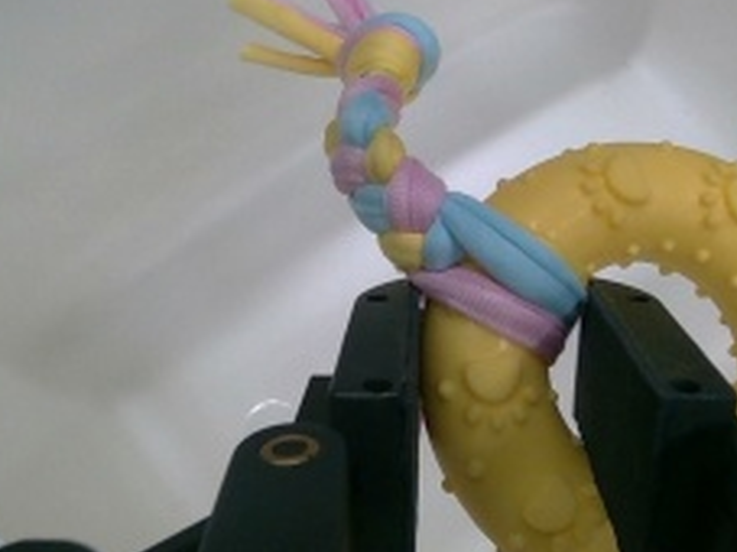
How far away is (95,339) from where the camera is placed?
23.4 cm

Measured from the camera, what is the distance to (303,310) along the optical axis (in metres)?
0.249

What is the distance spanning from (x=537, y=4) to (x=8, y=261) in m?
0.204

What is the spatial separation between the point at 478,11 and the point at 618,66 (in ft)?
0.193

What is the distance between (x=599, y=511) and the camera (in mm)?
86

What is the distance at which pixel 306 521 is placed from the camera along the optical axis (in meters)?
0.059

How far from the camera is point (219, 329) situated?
0.805ft

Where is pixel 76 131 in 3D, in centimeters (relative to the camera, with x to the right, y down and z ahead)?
(-7.8, -3.9, 19.8)

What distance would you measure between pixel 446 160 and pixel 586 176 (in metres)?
0.177

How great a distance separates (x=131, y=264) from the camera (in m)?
0.238

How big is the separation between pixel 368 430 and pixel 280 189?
0.192 meters

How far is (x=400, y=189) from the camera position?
0.090 m

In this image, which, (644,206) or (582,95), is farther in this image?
(582,95)

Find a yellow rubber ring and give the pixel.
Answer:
(530, 472)

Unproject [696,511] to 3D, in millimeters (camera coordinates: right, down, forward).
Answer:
(34, 24, 70)

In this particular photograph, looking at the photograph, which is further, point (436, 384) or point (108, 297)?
point (108, 297)

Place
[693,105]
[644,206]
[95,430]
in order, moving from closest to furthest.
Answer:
[644,206] < [95,430] < [693,105]

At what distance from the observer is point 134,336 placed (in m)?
0.239
